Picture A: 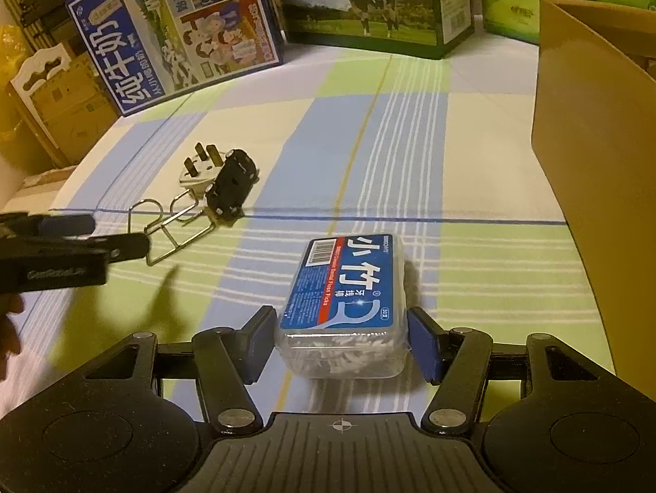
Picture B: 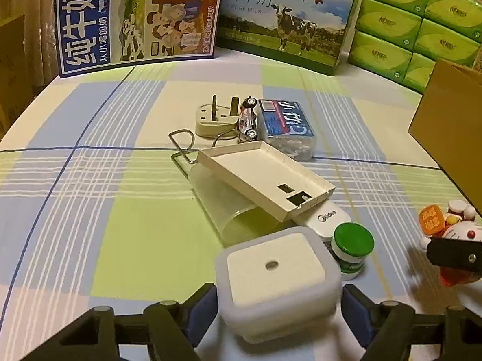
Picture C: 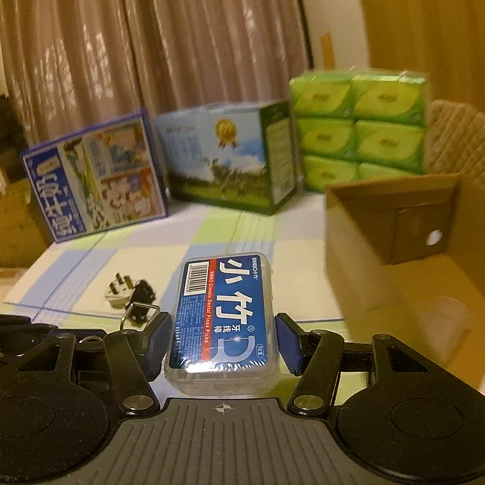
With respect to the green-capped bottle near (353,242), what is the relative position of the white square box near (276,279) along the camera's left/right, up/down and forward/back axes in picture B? left: 0.052 m; down: 0.011 m; back: 0.066 m
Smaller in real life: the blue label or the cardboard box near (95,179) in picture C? the blue label
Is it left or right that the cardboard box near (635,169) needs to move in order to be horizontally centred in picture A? left
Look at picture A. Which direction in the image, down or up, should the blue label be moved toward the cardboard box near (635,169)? up
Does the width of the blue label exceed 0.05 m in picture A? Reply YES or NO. NO
